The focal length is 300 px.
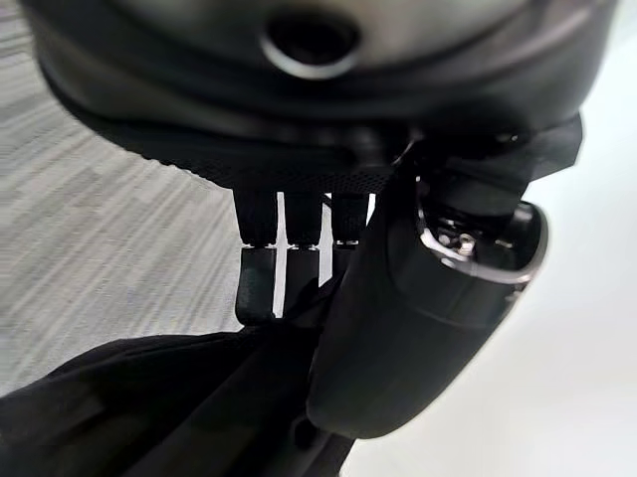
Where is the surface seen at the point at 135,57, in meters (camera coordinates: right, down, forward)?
(-0.029, -0.028, 0.044)

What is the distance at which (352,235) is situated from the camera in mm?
152

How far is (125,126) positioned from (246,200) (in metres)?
0.078

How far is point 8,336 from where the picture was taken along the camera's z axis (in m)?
0.452

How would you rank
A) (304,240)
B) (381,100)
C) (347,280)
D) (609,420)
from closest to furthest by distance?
(381,100) → (347,280) → (304,240) → (609,420)

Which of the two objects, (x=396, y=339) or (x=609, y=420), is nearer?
(x=396, y=339)

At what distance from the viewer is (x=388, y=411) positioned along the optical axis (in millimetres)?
76

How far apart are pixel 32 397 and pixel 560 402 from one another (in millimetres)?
593

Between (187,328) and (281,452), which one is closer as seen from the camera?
(281,452)

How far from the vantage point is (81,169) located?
642 millimetres

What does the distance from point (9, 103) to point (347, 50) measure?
0.917m

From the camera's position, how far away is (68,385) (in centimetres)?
9.6

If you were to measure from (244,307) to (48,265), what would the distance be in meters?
0.598

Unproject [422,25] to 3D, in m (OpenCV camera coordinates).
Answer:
(0.012, -0.030, 0.041)

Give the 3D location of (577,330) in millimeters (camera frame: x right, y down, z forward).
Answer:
(390, 129, 483)

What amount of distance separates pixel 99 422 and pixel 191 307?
2.039 feet

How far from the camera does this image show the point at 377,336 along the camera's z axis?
0.219 feet

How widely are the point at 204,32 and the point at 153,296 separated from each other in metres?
0.686

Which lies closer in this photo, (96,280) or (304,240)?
(304,240)

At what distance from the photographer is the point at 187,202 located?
30.55 inches

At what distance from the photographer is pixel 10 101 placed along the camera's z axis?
0.610m

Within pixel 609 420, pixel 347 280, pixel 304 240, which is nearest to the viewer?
pixel 347 280

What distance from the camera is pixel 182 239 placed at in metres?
0.719
